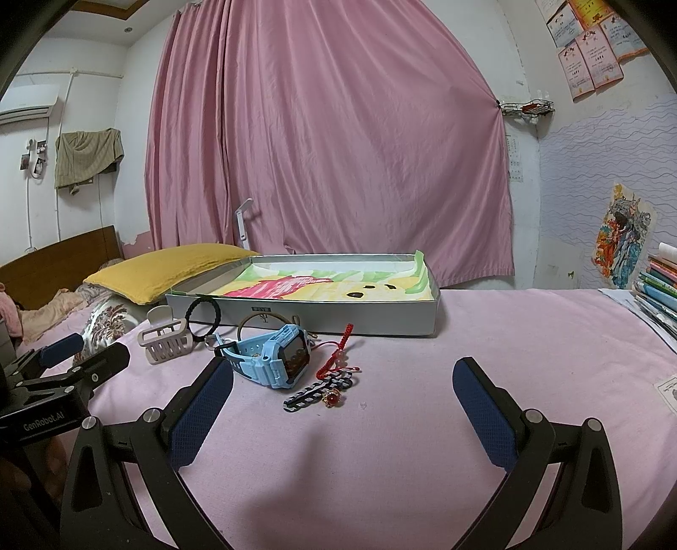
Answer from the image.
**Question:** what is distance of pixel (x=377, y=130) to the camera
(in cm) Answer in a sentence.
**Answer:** In this image, the depth of pixel (x=377, y=130) is roughly 114.9 cm.

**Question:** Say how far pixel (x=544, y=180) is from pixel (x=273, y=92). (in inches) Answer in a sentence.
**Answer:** distance from pixel (x=544, y=180) to pixel (x=273, y=92) is roughly 63.6 in

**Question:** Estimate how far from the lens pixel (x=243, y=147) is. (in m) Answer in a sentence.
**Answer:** Seen from the camera, pixel (x=243, y=147) lies at a depth of 1.361 m.

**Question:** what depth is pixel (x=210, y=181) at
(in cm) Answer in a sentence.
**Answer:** The estimated depth of pixel (x=210, y=181) from the camera is 144.3 cm.

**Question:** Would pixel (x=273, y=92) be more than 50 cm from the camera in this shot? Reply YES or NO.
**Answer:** YES

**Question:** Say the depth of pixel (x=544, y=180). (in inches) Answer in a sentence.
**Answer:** The estimated depth of pixel (x=544, y=180) from the camera is 40.1 in.

